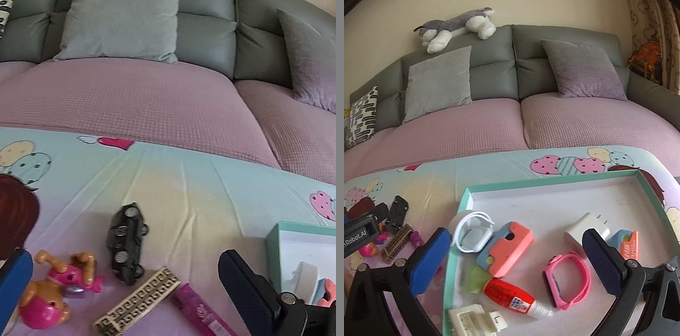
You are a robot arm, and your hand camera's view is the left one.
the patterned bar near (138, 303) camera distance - 0.150 m
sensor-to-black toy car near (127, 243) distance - 0.171 m
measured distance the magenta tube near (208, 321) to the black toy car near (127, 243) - 0.096 m
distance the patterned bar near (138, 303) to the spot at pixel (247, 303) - 0.104 m
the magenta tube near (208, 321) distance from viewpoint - 0.148 m
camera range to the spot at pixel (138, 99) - 0.436 m
